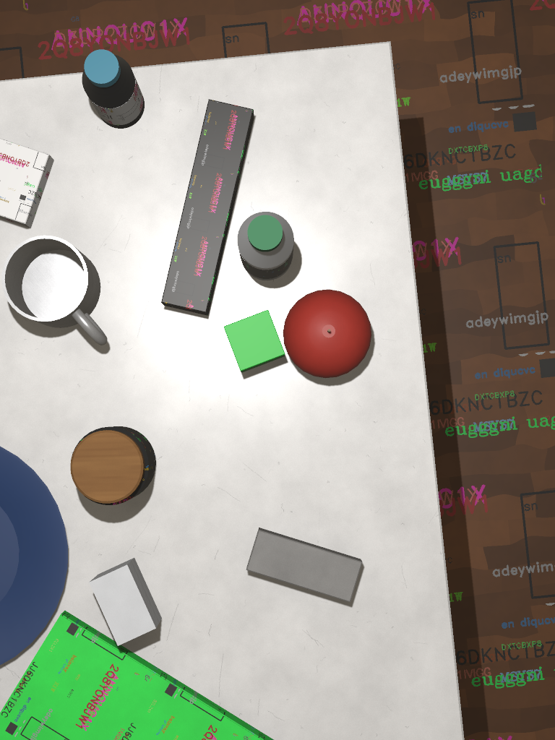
**Question:** If I'm looking through this camera, how far away is the bottle @ (x=266, y=245) (feet)?
**Answer:** 3.6 ft

**Question:** Find the distance between the box @ (x=208, y=207) and the camera. Use feet.
**Answer:** 4.0 ft

**Question:** Does the camera see the jar @ (x=113, y=465) at a greater distance than the point at (x=280, y=45)?
**Answer:** nope

**Question:** Camera-to-mug @ (x=53, y=285) range (feet)?
**Answer:** 4.1 ft

**Question:** Does the point at (x=512, y=227) appear deeper in the image than the point at (x=34, y=488)?
**Answer:** yep

**Question:** Report the depth value at the point at (x=260, y=272). Use feet.
**Answer:** 3.9 ft

**Question:** What's the depth of the point at (x=248, y=319) in this frame (feet)?
**Answer:** 3.9 ft

**Question:** How far is it from the point at (x=304, y=682) over to the bottle @ (x=266, y=245) (feet)?
**Answer:** 1.4 ft

